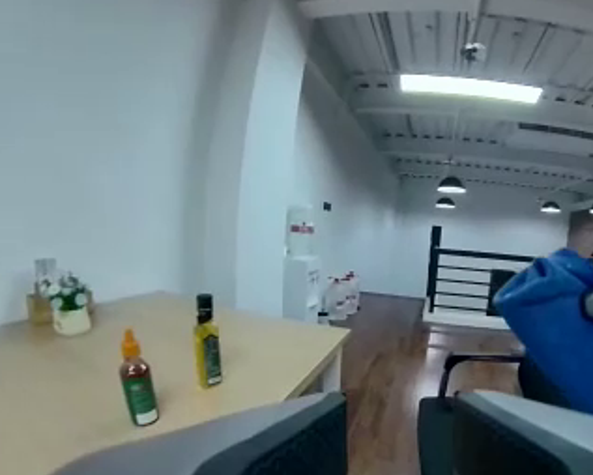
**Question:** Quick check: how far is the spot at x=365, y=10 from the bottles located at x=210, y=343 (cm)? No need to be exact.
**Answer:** 213 cm

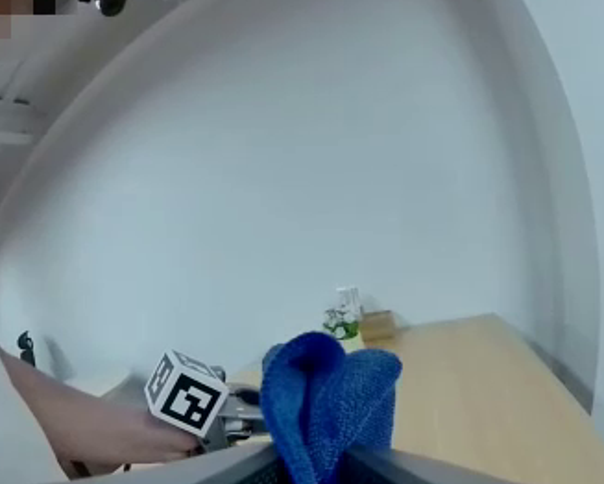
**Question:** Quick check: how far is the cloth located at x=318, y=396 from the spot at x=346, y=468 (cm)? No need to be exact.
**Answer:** 3 cm

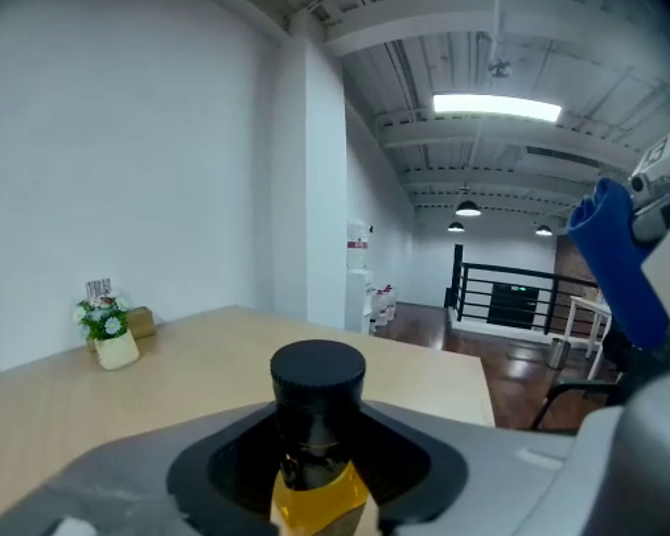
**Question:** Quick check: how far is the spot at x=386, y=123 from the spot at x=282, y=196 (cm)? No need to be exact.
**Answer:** 260 cm

